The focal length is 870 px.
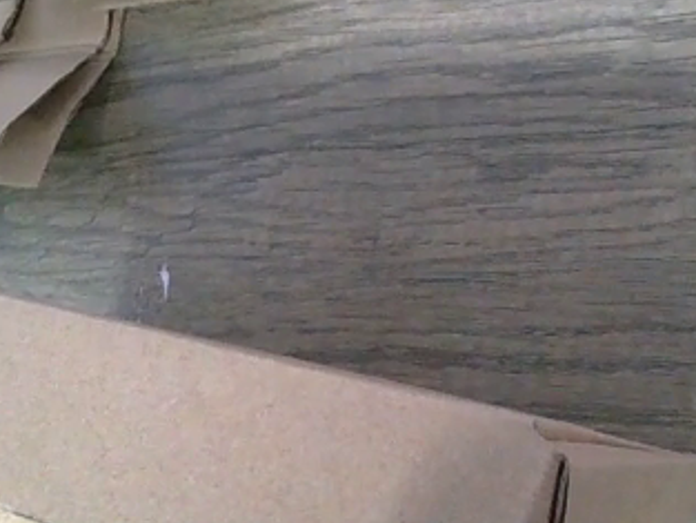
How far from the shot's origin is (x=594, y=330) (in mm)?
228

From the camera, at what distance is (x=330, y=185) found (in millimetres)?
277

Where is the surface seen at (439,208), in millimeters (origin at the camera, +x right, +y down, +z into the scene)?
(27, -16, 257)

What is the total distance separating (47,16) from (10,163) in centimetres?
6.8

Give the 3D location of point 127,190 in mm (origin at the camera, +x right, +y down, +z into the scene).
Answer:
(-77, -25, 318)

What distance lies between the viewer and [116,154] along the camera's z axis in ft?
1.06

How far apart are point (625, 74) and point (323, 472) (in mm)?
170

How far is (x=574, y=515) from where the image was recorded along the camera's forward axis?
0.342 ft

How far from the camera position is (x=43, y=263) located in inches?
13.10

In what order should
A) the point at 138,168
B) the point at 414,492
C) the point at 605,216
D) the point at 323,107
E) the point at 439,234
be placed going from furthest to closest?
1. the point at 138,168
2. the point at 323,107
3. the point at 439,234
4. the point at 605,216
5. the point at 414,492

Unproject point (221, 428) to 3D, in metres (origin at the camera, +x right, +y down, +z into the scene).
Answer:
(-0.016, 0.022, 0.116)

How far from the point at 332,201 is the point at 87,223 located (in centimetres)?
10.2

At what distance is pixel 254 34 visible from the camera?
0.989 feet

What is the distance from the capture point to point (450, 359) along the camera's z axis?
0.812 feet

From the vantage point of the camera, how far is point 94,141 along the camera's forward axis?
1.082 ft

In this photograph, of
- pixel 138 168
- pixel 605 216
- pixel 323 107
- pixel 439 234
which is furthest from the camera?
pixel 138 168

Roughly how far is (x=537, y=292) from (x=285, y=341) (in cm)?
8.3

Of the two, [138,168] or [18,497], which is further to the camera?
[138,168]

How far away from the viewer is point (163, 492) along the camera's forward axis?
11.3 cm

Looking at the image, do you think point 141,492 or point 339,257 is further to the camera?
point 339,257

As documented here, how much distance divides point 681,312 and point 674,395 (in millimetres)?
21

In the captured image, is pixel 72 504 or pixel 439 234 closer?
pixel 72 504

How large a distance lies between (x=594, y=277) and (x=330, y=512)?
14.7 centimetres
